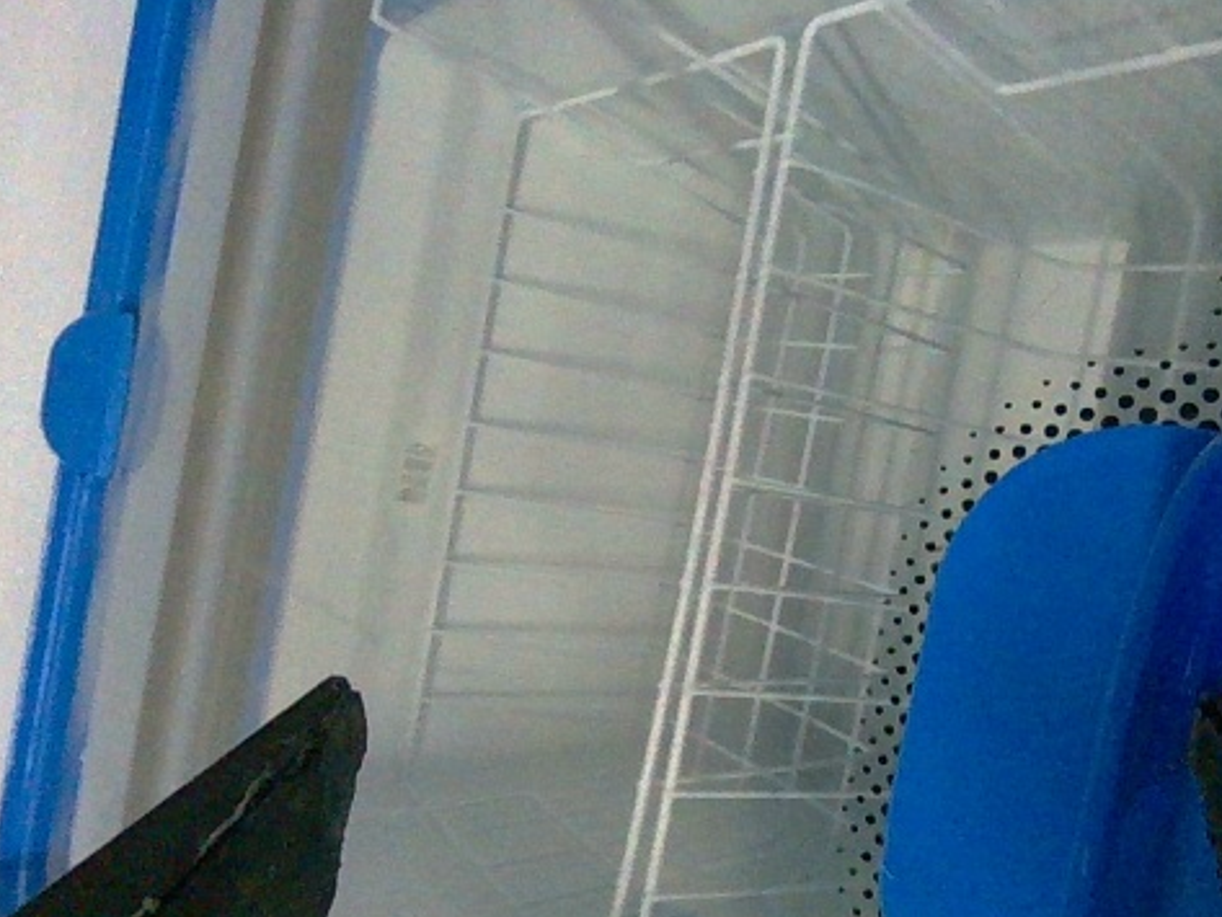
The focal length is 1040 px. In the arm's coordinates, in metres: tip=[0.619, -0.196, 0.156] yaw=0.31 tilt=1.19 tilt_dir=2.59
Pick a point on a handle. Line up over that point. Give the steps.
Handle: at (1065, 747)
Going straight down, the gripper lands at: (988, 734)
Offset right in the picture ≈ 0.010 m
Offset up in the picture ≈ -0.001 m
Picture right, in the arm's axes = (cos(yaw), sin(yaw)) = (cos(0.31), sin(0.31)) = (0.952, 0.305)
Picture up, in the arm's axes = (-sin(yaw), cos(yaw)) = (-0.305, 0.952)
Move = offset right × picture right + offset up × picture up = 0.010 × (0.952, 0.305) + (-0.001) × (-0.305, 0.952) = (0.010, 0.002) m
New position = tip + move = (0.619, -0.196) + (0.010, 0.002) = (0.629, -0.194) m
Distance to move = √(0.010² + 0.002²) = 0.010 m
Already lined up (within 0.02 m)? 0.010 < 0.02, so yes
